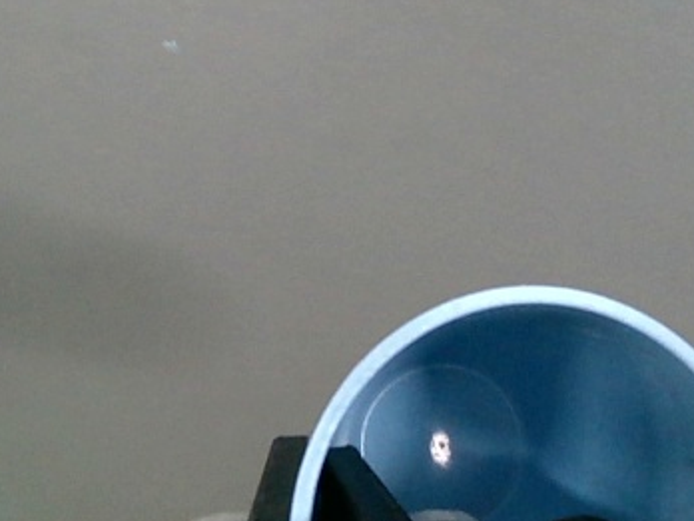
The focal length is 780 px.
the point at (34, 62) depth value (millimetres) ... 461
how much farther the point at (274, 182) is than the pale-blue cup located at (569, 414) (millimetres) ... 276
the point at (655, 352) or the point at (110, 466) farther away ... point at (110, 466)
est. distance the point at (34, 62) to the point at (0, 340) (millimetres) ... 177
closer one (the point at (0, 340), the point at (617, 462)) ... point at (617, 462)
